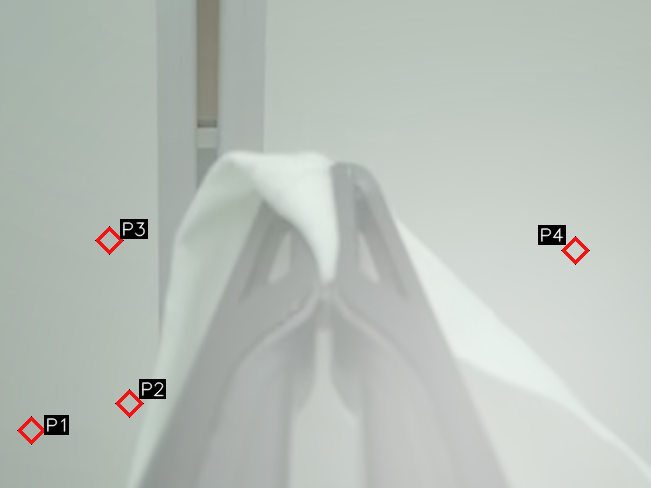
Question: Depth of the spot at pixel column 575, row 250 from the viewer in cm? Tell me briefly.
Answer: That's 77.4 cm.

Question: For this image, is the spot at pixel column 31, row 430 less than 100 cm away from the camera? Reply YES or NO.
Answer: YES

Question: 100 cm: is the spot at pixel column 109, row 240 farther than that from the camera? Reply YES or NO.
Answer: NO

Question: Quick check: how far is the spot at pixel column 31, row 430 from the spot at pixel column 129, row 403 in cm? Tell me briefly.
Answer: Roughly 7.7 cm.

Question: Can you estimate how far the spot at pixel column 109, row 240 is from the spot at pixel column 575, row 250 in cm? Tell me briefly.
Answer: The distance is about 46.6 cm.

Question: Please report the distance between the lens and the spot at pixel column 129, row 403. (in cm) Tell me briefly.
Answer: It's 61.8 cm away.

